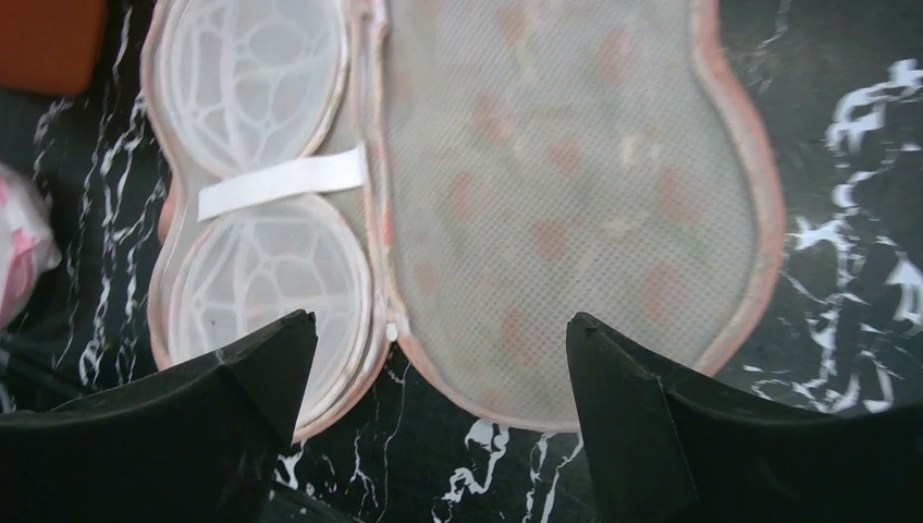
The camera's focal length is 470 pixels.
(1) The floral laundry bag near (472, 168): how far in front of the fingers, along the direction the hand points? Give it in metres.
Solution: 0.127 m.
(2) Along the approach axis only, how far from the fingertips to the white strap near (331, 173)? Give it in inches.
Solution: Around 5.6 in forward.
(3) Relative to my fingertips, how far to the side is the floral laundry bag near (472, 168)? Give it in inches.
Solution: Roughly 0.6 in right.
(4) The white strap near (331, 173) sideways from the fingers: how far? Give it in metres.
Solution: 0.069 m left.
